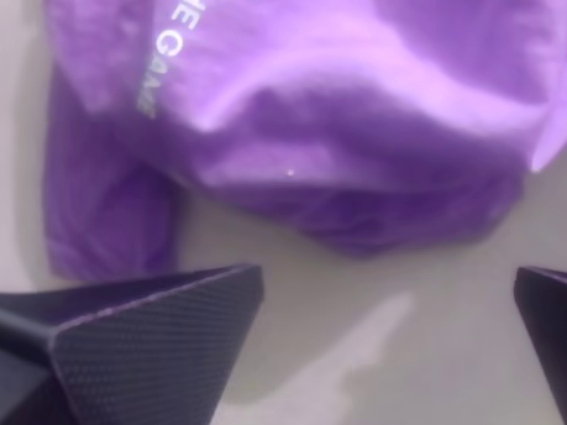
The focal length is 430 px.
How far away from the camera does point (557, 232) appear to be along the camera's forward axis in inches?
6.86

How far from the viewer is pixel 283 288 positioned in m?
0.21

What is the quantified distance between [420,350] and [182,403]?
0.516 ft

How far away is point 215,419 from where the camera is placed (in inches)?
9.64

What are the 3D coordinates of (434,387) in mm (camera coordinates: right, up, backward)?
(76, -97, -206)

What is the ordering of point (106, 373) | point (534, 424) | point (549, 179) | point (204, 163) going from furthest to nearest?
point (534, 424) → point (549, 179) → point (204, 163) → point (106, 373)

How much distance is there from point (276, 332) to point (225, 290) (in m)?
0.13

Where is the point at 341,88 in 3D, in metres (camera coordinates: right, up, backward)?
(0.012, 0.027, -0.088)

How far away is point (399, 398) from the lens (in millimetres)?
212

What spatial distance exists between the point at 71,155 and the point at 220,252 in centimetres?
9.2

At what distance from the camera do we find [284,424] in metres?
0.23

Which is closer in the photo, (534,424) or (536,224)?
(536,224)

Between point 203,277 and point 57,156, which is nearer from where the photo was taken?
point 203,277

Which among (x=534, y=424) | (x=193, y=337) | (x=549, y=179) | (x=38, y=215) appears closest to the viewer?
(x=193, y=337)

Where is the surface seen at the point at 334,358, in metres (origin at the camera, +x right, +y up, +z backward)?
(0.024, -0.078, -0.216)

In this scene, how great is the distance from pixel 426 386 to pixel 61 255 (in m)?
0.21

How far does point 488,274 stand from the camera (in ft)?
0.61

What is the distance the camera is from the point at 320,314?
0.21 m

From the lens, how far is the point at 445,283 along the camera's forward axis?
193mm

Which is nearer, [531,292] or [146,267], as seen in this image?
[531,292]

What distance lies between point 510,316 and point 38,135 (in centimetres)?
29.5

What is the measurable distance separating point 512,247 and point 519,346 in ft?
0.19

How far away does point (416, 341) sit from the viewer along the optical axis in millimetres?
203
